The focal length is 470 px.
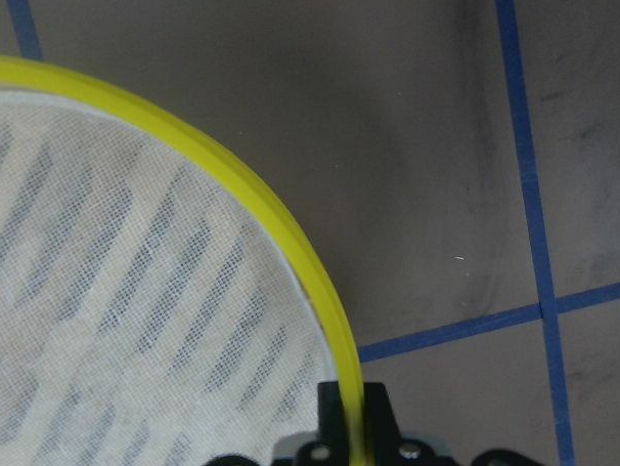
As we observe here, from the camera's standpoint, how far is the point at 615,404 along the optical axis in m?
0.29

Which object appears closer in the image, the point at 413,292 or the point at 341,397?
the point at 341,397

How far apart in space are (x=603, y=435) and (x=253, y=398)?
0.24m

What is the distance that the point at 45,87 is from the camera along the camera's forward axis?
12.0 cm

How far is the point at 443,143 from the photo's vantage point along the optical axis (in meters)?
0.25

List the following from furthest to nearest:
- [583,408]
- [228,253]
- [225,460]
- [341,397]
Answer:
1. [583,408]
2. [228,253]
3. [341,397]
4. [225,460]

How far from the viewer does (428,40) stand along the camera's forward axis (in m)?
0.25

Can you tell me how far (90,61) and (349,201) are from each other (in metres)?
0.15

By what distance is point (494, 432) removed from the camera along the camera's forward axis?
0.28 meters

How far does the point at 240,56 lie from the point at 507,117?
0.15m

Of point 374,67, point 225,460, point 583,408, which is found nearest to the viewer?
point 225,460

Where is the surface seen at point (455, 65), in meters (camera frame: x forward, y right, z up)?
(0.249, 0.077, 0.089)

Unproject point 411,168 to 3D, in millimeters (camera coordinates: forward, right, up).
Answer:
(255, 55, 35)

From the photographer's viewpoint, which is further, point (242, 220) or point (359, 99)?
point (359, 99)

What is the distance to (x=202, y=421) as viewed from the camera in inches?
6.89

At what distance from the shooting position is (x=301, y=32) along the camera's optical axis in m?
0.24

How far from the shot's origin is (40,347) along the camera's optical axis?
6.74 inches

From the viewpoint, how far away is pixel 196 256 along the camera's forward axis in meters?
0.17

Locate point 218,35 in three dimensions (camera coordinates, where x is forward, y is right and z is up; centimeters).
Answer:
(23.7, -4.6, 9.9)

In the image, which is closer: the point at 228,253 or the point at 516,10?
the point at 228,253

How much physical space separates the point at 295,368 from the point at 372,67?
0.16 m

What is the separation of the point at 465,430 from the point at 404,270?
0.349 feet

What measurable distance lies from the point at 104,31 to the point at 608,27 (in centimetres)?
26.4
